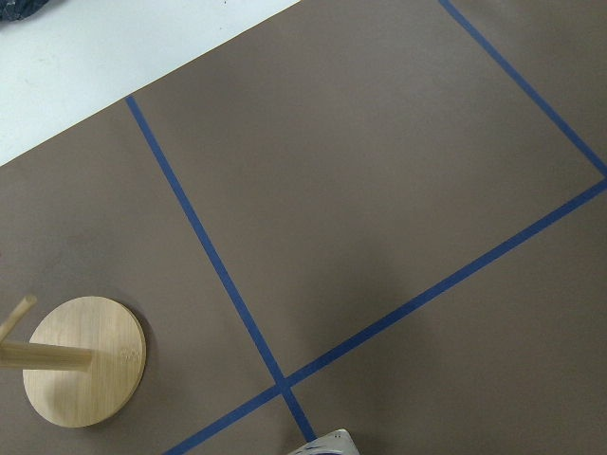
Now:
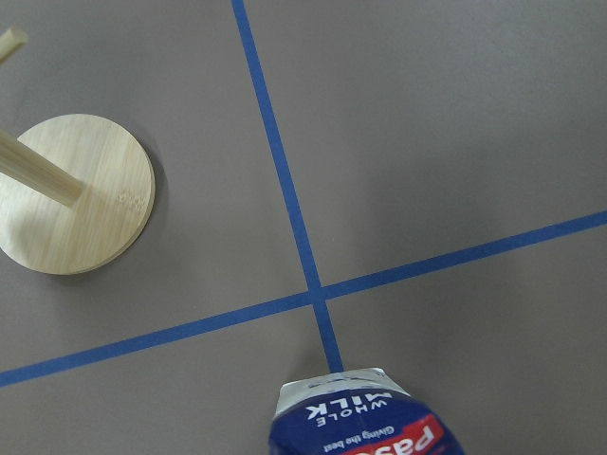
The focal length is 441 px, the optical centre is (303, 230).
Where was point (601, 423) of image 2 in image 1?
[518, 423]
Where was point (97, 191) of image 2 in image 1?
[102, 353]
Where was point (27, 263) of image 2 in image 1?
[65, 424]
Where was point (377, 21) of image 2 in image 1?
[276, 163]
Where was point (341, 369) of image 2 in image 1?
[314, 437]
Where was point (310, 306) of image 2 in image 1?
[280, 395]
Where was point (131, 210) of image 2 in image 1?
[131, 361]
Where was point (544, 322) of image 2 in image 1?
[455, 357]
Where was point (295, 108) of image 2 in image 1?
[232, 246]
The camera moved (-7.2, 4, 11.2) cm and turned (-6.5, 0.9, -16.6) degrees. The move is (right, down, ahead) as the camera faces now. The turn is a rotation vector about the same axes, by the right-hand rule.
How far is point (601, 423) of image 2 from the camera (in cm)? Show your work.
Match in image 1: (518, 423)
Lens distortion: small
With the camera's turn undone = (518, 423) rotated by (6.5, -0.9, 16.6) degrees = (446, 414)
Shift in x = 446 - 601 = -155 px
Pixels from centre = 446 - 303 = 143 px
Depth = (focal length * move right - pixels from centre * move ahead) / shift = (441 * (-7.2) - 143 * 11.2) / (-155) = (-3175.2 - 1601.6) / (-155) = -4776.8 / (-155) = 30.8 cm
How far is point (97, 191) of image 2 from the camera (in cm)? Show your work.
Match in image 1: (102, 353)
Lens distortion: small
With the camera's turn undone = (102, 353) rotated by (6.5, -0.9, 16.6) degrees = (78, 240)
Shift in y = 240 - 191 = 49 px
Pixels from centre = 240 - 230 = 10 px
Depth = (focal length * move down - pixels from centre * move ahead) / shift = (441 * 4 - 10 * 11.2) / 49 = (1764 - 112) / 49 = 1652 / 49 = 33.7 cm
